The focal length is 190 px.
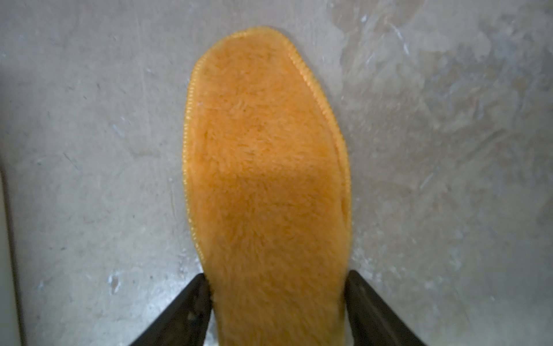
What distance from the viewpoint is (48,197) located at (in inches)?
3.90

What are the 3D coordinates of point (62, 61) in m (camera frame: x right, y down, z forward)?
(-0.109, -0.053, 0.099)

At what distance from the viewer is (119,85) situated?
0.099 m

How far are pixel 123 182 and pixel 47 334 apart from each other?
0.082 meters

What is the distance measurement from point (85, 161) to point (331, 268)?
0.130 m

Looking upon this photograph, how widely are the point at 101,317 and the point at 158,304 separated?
0.099ft

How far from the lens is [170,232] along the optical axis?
0.098 metres

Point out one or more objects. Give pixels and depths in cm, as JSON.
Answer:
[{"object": "grey table", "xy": [90, 150], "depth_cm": 9.9}]

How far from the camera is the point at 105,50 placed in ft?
0.325

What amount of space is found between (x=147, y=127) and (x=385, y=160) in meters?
0.122

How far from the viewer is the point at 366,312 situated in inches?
2.65

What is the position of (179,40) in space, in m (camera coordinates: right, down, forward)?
(-0.049, -0.063, 0.099)

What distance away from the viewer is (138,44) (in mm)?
99

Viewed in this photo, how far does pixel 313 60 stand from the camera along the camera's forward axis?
98 millimetres

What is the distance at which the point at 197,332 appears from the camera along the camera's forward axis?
0.073 m
